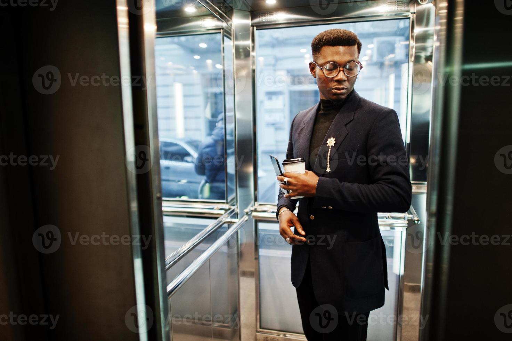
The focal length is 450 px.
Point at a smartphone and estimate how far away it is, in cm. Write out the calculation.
Location: (277, 168)
Opposite edges: (270, 155), (288, 192)
Size in the image = √((288 − 270)² + (192 − 155)²) = 41 px
Real size ≈ 13.4 cm
Depth = focal length × real size / size in the image = 450 × 13.4 / 41 = 147.1 cm
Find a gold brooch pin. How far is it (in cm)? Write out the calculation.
Location: (328, 153)
Opposite edges: (327, 172), (331, 137)
Size in the image = √((331 − 327)² + (172 − 137)²) = 35 px
Real size ≈ 10.7 cm
Depth = focal length × real size / size in the image = 450 × 10.7 / 35 = 137.6 cm
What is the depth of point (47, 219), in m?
1.288
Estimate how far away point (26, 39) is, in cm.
123.7
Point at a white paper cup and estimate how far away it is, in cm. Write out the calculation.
Location: (294, 169)
Opposite edges: (292, 198), (295, 158)
Size in the image = √((295 − 292)² + (198 − 158)²) = 40 px
Real size ≈ 12.1 cm
Depth = focal length × real size / size in the image = 450 × 12.1 / 40 = 136.1 cm
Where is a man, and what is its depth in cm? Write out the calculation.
Location: (340, 195)
Opposite edges: (338, 339), (346, 31)
Size in the image = √((346 − 338)² + (339 − 31)²) = 308 px
Real size ≈ 94.1 cm
Depth = focal length × real size / size in the image = 450 × 94.1 / 308 = 137.5 cm
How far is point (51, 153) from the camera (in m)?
1.260
